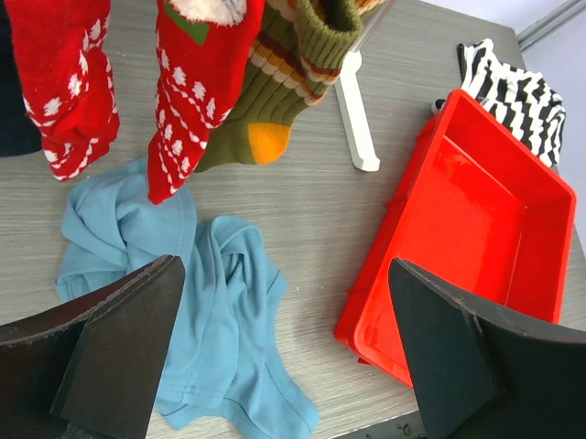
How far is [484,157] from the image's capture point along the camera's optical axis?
620 mm

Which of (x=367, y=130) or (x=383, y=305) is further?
(x=367, y=130)

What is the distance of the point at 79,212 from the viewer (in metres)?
0.332

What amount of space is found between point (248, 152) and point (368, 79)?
0.351m

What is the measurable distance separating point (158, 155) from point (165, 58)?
0.107m

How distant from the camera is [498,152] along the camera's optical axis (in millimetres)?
600

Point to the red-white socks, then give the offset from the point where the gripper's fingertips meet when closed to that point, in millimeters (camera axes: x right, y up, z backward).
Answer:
[197, 82], offset (-51, 96, -52)

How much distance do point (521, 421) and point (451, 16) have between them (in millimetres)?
856

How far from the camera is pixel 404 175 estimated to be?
21.84 inches

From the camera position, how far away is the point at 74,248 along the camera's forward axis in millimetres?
340

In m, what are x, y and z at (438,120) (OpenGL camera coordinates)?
(0.215, 0.151, -0.534)

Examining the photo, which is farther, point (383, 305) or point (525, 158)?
point (525, 158)

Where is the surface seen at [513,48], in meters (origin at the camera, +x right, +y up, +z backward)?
(0.495, 0.392, -0.802)

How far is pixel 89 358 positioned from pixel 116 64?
1.442 feet

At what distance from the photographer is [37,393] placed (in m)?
0.064

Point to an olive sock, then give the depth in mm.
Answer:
(293, 82), 259 mm

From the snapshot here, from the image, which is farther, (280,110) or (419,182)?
(419,182)

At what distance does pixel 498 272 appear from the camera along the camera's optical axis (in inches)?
23.22

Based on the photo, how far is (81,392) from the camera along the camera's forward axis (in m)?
0.078
